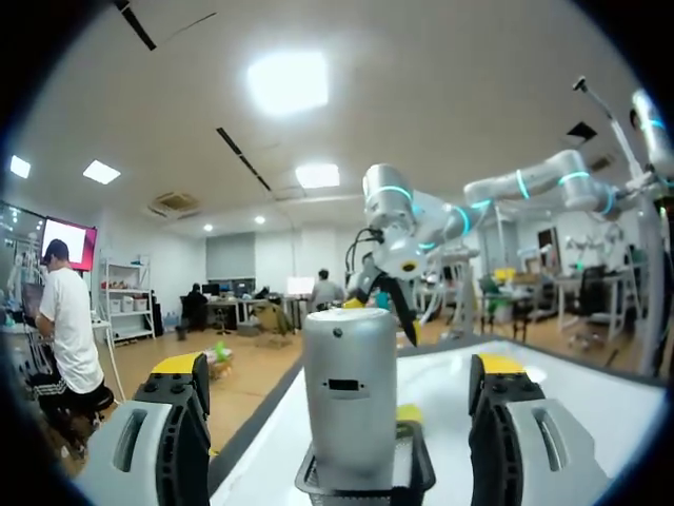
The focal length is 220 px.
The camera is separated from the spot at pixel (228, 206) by 381 cm.
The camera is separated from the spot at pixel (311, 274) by 495 cm.
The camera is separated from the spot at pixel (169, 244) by 407 cm.
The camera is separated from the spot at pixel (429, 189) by 379 cm.
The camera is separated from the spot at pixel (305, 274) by 496 cm.
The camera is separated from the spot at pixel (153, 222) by 357 cm.
